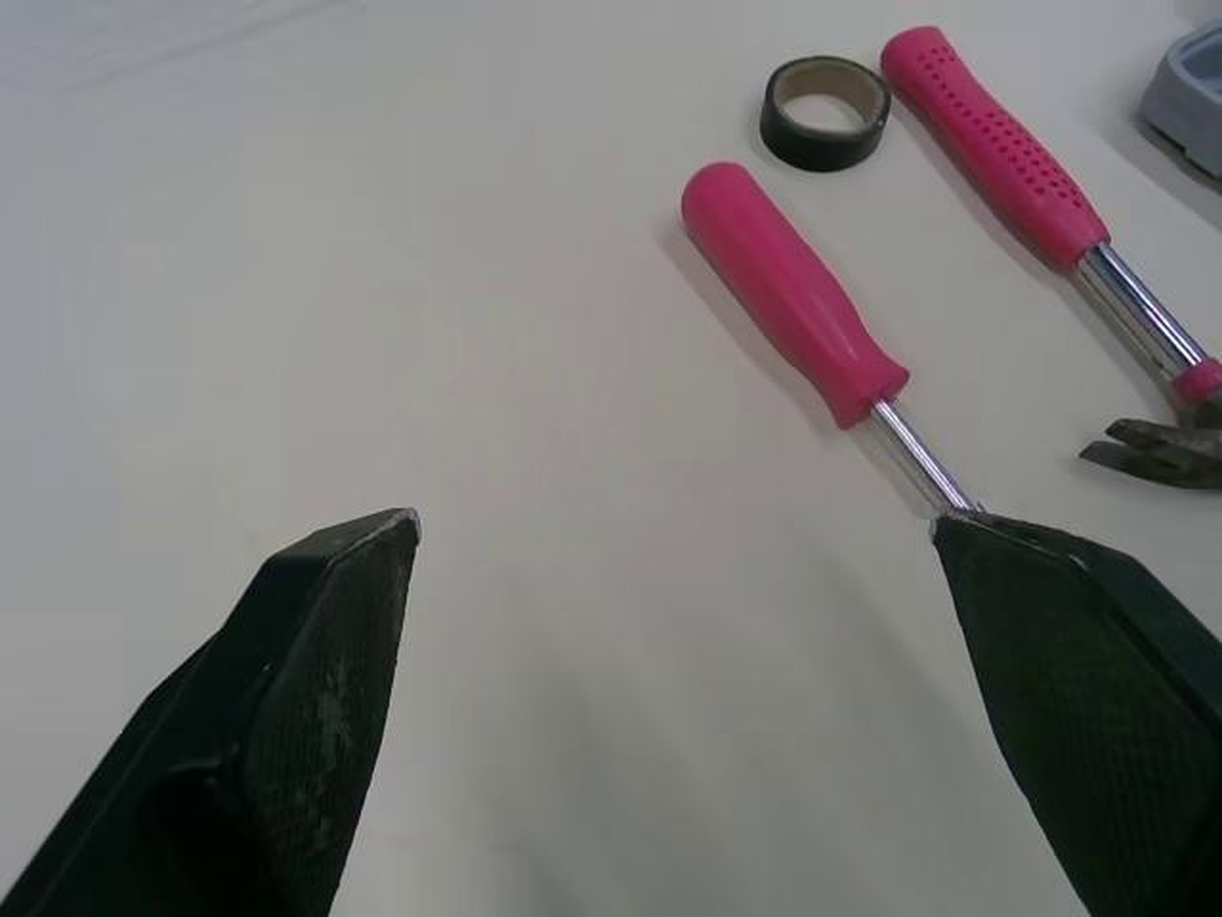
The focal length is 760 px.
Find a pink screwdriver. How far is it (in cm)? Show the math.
Location: (793, 316)
Edge pixels: (800, 369), (861, 322)
Apparent size = sqrt((861 - 800)^2 + (369 - 322)^2) = 77 px
Real size: about 2.0 cm
Depth = focal length * real size / apparent size = 760 * 2.0 / 77 = 19.7 cm
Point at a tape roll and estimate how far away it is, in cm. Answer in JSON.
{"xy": [825, 113], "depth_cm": 25.4}
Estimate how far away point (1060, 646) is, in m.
0.073
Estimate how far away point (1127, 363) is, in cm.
20.8
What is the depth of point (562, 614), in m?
0.177
